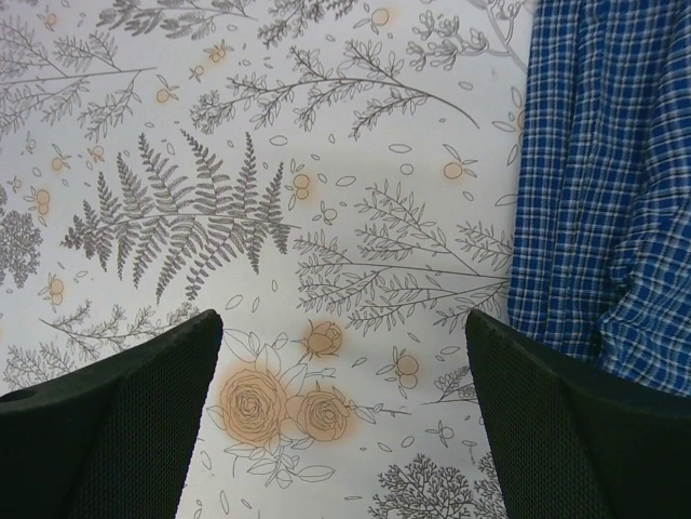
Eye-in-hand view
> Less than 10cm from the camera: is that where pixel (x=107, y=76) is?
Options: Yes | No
No
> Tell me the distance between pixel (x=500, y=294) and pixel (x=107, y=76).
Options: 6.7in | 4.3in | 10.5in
10.5in
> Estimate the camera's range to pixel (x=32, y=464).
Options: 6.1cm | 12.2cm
6.1cm
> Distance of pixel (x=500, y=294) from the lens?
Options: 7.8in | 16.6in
7.8in
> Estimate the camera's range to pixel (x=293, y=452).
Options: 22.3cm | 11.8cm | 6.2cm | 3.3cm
22.3cm
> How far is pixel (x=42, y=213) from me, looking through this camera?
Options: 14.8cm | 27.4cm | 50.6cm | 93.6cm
27.4cm
